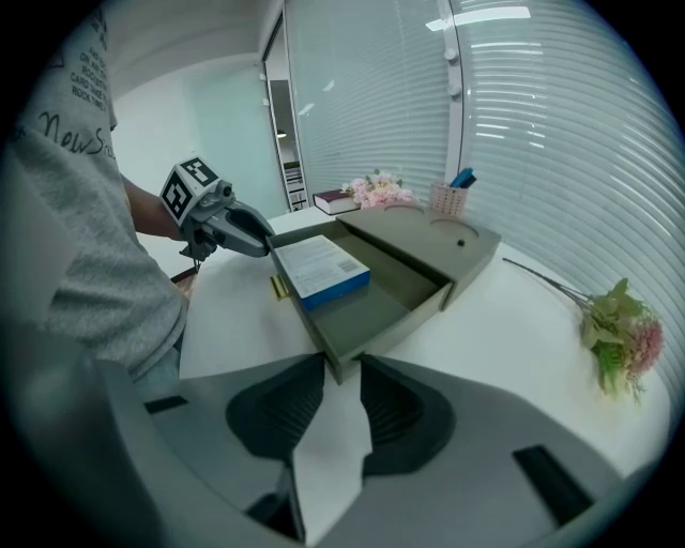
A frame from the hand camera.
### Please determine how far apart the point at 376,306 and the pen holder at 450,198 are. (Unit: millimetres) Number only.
297

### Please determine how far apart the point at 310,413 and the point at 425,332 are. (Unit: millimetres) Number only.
133

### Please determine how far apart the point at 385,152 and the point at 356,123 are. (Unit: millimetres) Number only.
202

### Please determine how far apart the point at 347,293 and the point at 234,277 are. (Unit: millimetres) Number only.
221

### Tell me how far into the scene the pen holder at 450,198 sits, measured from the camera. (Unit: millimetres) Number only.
285

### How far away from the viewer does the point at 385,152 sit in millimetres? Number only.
479

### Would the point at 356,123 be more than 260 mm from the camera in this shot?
Yes.

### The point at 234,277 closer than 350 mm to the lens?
Yes.

